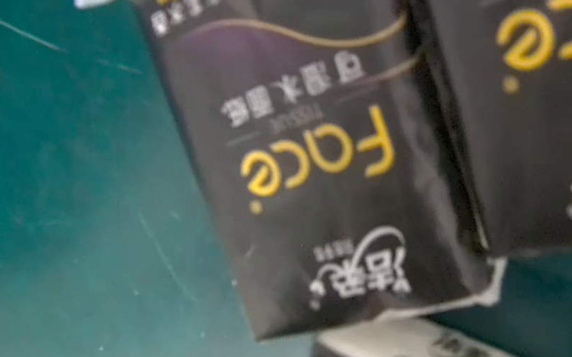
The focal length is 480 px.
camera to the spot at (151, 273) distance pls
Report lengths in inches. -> ~5.5 inches.
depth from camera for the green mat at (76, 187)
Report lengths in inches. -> ~5.7 inches.
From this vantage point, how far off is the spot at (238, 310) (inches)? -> ~5.0 inches.
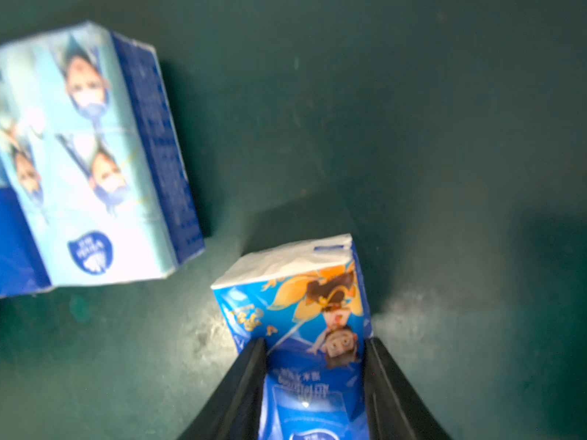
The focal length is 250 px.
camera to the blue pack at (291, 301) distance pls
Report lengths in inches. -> ~3.1 inches.
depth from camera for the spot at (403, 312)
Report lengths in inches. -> ~4.2 inches.
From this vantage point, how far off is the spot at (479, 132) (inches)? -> ~3.5 inches.
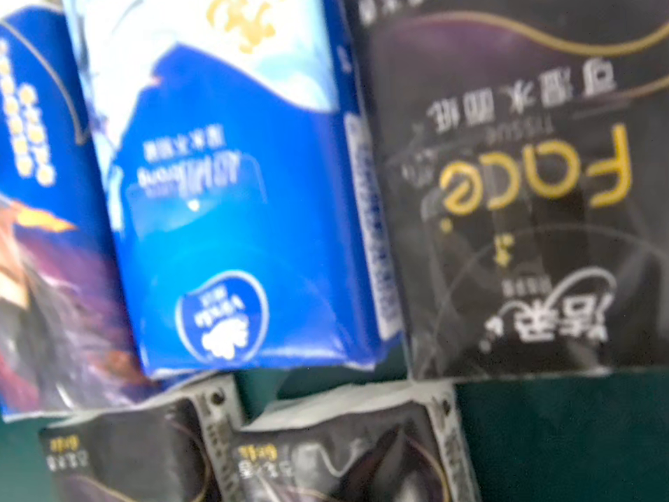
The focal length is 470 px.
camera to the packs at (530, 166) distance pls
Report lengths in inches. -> ~2.6 inches.
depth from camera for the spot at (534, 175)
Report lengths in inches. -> ~2.6 inches.
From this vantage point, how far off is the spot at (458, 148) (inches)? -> ~2.8 inches.
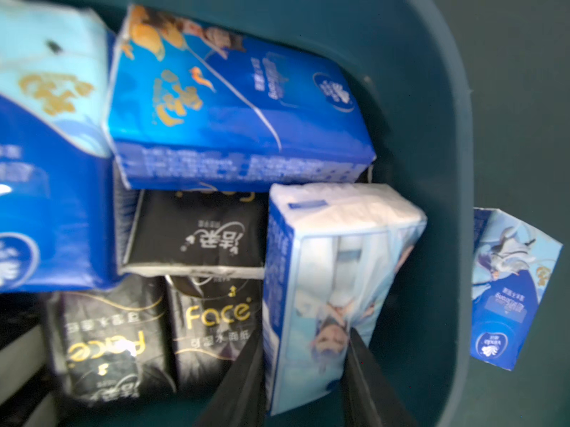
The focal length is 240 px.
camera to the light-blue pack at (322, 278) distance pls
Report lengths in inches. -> ~2.8 inches.
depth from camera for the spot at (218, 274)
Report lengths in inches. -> ~3.3 inches.
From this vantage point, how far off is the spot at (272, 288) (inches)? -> ~3.0 inches.
